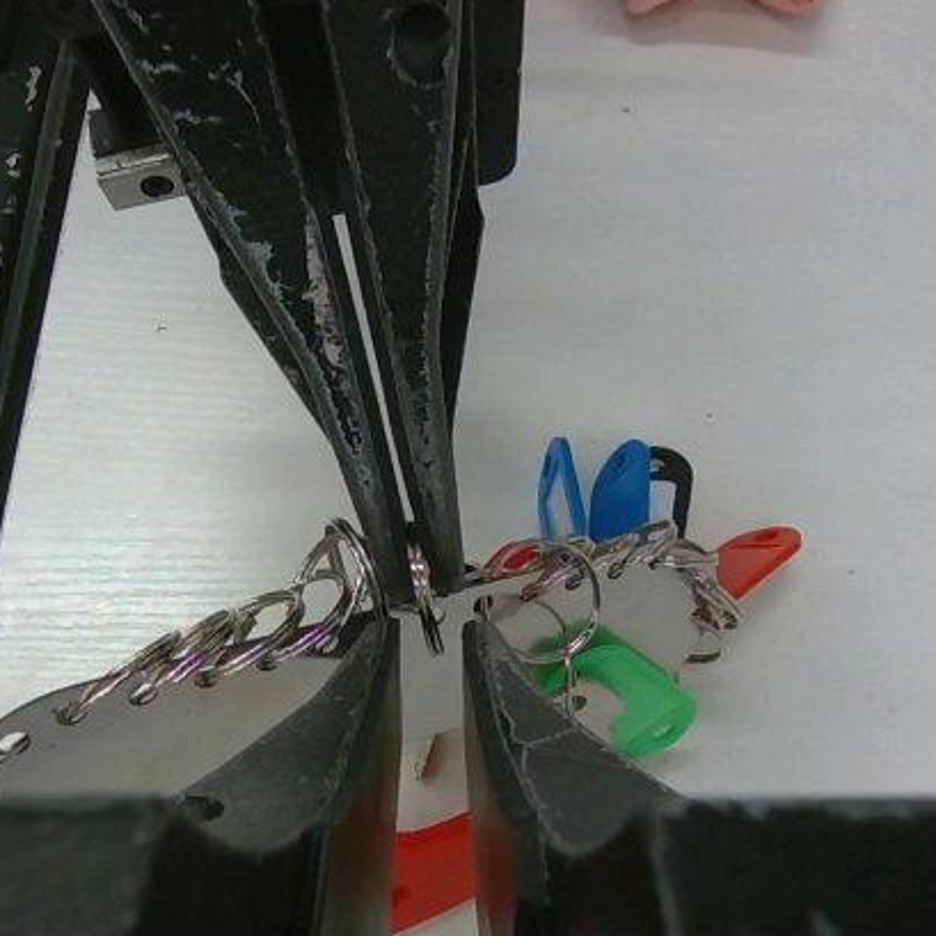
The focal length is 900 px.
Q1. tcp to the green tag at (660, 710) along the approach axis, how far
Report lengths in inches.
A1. 0.3 in along the approach axis.

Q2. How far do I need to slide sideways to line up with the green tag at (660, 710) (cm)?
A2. 4.7 cm right, roughly.

